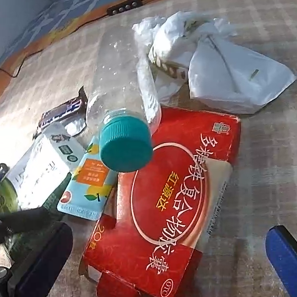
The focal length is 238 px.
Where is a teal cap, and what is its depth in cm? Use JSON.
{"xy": [125, 142], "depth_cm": 13.0}
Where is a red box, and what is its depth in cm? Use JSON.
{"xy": [165, 196], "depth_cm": 15.3}
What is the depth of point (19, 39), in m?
0.782
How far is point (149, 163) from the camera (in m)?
0.169
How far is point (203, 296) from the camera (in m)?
0.132
